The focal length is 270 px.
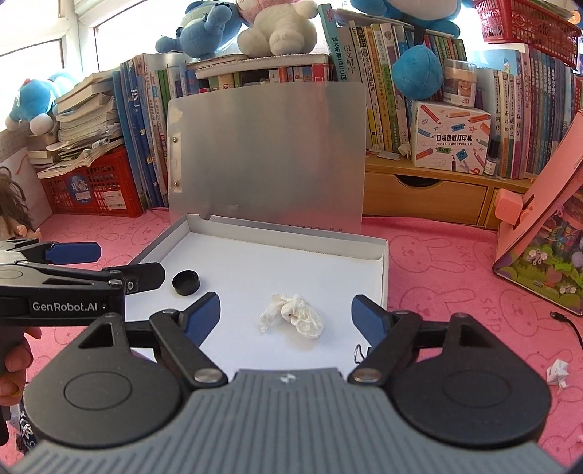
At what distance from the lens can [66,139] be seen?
0.406 m

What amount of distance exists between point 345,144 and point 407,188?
11.6 cm

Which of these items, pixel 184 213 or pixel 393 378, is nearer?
pixel 393 378

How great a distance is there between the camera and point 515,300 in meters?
0.246

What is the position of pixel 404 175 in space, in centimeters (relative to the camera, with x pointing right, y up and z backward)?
(17.6, 8.5, -37.9)

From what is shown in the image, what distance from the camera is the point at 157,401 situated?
44mm

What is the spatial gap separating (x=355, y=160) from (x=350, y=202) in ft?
0.188

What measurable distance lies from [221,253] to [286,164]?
0.503 ft

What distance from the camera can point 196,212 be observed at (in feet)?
1.408

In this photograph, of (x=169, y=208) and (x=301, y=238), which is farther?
(x=169, y=208)

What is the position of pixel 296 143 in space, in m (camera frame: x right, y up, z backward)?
(0.011, 0.122, -0.361)

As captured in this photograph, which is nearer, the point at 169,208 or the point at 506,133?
the point at 506,133

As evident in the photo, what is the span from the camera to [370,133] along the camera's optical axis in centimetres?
40.8

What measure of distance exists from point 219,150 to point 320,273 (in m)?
0.237

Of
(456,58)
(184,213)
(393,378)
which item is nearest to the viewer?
(393,378)

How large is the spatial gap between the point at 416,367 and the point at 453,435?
24 millimetres

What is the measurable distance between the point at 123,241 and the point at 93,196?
194mm

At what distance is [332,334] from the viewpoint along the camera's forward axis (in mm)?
247

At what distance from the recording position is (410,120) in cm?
37.5

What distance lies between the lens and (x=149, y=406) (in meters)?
0.042

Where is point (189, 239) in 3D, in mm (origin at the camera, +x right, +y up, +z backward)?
(-151, -11, -395)

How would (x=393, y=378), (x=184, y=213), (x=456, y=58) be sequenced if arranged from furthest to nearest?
1. (x=184, y=213)
2. (x=456, y=58)
3. (x=393, y=378)

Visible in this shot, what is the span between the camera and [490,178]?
32.3 centimetres
